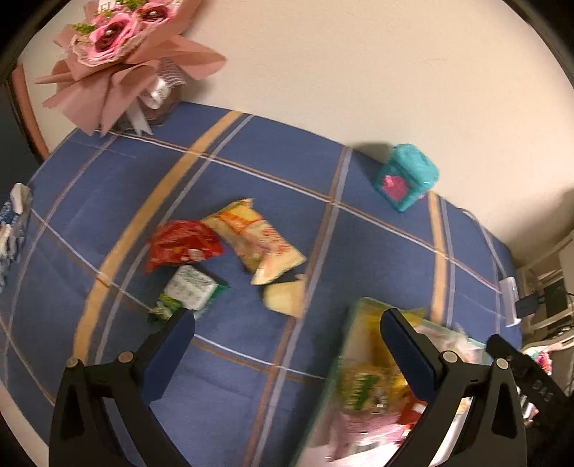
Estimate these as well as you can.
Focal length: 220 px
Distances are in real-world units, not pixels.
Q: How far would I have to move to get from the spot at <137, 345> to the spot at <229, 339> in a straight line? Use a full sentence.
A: A string stretched from the spot at <137, 345> to the spot at <229, 339> would measure 0.105 metres.
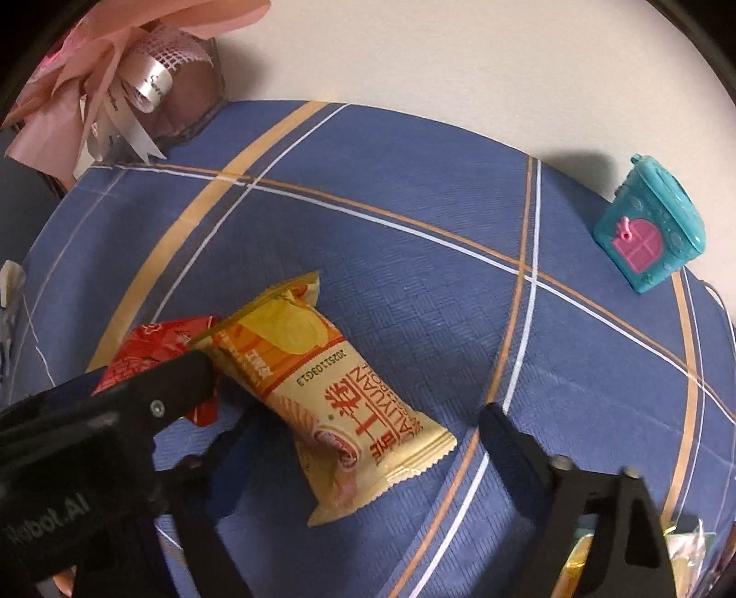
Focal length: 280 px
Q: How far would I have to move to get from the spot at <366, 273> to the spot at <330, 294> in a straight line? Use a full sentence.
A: A string stretched from the spot at <366, 273> to the spot at <330, 294> would measure 0.022 metres.
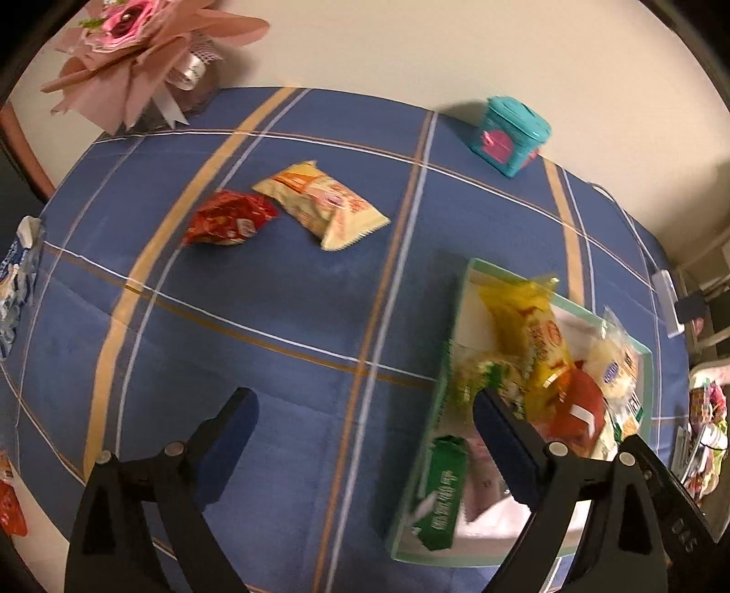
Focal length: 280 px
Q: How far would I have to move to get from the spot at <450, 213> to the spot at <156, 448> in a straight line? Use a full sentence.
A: A string stretched from the spot at <450, 213> to the spot at <156, 448> would measure 0.340 metres.
